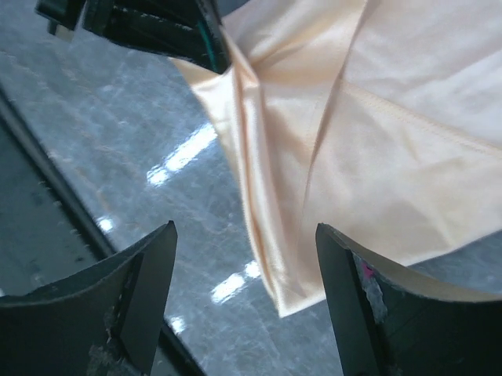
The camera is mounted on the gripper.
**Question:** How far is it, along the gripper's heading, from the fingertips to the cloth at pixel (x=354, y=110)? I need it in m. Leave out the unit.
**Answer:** 0.10

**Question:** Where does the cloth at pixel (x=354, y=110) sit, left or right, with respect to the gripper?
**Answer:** right

